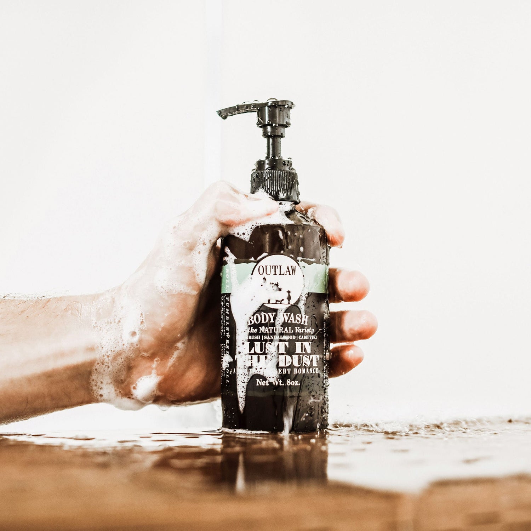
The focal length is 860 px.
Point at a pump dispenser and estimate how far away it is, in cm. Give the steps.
Location: (276, 301)
Edges: (273, 99), (276, 431)
Size in the image = sqrt((276 - 273)**2 + (431 - 99)**2) = 332 px
Actual size ~ 17.0 cm
Distance from the camera = focal length * actual size / size in the image = 860 * 17.0 / 332 = 44.0 cm
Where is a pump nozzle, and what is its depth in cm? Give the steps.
Location: (273, 163)
Edges: (261, 103), (282, 200)
Size in the image = sqrt((282 - 261)**2 + (200 - 103)**2) = 99 px
Actual size ~ 5.3 cm
Distance from the camera = focal length * actual size / size in the image = 860 * 5.3 / 99 = 46.0 cm
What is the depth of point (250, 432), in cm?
43.1
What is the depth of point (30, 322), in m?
0.532
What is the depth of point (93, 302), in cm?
53.1
